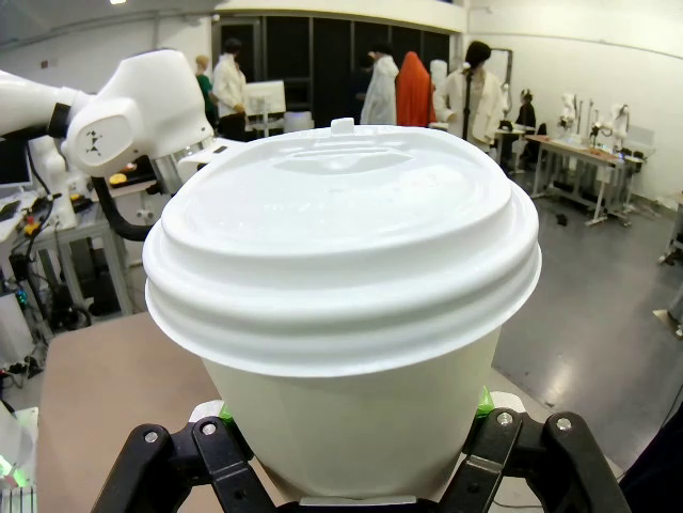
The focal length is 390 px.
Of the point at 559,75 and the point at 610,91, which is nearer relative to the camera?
the point at 610,91

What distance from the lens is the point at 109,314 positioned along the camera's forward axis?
2100mm

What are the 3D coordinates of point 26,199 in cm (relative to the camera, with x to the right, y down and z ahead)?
(-219.0, -46.3, 203.3)

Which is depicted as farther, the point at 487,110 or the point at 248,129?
the point at 248,129

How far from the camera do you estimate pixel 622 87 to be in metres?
4.126

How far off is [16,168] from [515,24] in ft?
23.243

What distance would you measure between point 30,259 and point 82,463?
5.824ft

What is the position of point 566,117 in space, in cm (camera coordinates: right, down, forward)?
(282.7, -187.1, 407.0)

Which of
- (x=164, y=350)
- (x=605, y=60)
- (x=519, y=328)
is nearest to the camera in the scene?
(x=164, y=350)

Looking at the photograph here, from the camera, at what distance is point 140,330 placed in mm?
768

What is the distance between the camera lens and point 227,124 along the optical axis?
13.113ft

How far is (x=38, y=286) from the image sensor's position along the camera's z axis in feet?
5.796

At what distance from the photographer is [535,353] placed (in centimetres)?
198.6

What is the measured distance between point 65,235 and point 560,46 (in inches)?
262.02

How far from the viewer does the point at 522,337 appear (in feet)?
6.980

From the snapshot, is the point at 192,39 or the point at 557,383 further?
the point at 192,39

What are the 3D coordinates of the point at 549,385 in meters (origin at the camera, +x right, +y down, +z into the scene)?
(1.076, 0.617, 1.752)

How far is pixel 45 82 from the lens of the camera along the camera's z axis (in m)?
4.017

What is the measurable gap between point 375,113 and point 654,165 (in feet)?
13.738

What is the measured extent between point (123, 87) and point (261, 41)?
20.481 ft

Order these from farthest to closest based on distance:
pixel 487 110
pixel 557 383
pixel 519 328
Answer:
pixel 487 110 > pixel 519 328 > pixel 557 383

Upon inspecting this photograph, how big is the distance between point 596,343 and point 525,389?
0.718 m

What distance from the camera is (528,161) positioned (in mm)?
5151
